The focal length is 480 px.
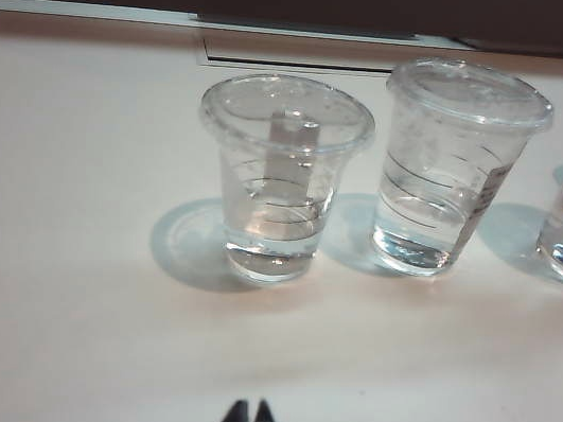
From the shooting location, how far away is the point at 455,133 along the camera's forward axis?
262 mm

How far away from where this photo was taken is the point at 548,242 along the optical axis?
35.5 cm

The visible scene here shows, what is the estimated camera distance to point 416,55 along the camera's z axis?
30.12 inches

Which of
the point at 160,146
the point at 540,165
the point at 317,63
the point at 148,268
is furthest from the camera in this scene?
the point at 317,63

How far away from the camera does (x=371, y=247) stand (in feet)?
1.156

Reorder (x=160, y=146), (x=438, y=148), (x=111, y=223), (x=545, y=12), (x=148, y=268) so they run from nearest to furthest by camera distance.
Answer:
(x=438, y=148) → (x=148, y=268) → (x=111, y=223) → (x=160, y=146) → (x=545, y=12)

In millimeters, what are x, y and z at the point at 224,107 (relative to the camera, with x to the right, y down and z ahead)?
(-30, -54, 257)

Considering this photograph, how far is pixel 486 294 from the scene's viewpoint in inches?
12.78

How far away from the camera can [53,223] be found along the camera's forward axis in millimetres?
331

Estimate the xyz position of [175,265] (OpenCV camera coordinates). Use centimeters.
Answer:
(-6.8, 3.5, 31.1)

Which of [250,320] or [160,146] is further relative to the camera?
[160,146]

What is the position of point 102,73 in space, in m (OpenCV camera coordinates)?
(-0.197, -0.151, 0.546)

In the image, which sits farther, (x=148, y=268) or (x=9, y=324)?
(x=148, y=268)

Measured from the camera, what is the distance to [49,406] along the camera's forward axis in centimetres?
22.5

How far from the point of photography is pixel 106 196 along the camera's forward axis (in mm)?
362

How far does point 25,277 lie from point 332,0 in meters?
0.619

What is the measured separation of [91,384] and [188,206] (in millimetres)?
157

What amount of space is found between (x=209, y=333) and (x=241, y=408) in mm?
50

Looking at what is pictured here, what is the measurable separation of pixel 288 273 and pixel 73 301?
0.127m

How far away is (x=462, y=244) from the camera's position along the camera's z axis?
32.7 cm

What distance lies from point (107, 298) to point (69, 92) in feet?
0.961

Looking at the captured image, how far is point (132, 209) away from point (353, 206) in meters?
0.172

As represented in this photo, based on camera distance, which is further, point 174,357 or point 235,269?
point 235,269
